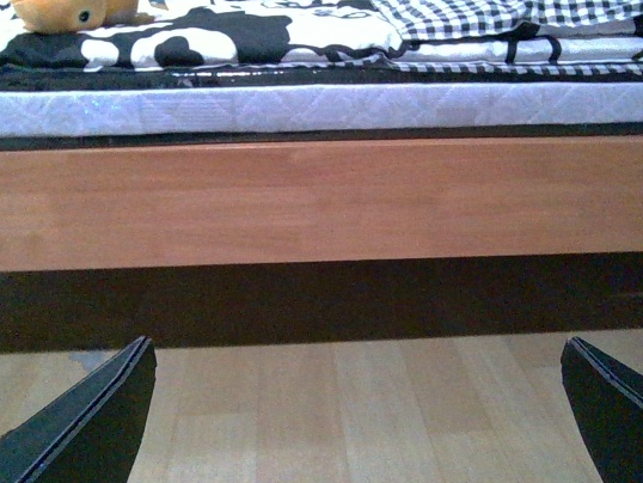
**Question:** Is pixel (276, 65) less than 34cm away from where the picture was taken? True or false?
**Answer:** false

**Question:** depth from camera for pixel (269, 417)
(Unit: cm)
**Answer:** roughly 77.3cm

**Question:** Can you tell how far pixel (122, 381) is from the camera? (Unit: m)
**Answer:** roughly 0.084m

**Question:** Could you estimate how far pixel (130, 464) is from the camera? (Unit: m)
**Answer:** roughly 0.089m

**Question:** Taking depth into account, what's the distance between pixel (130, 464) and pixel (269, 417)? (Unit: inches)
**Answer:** roughly 28.7in

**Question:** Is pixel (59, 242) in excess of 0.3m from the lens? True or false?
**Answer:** true

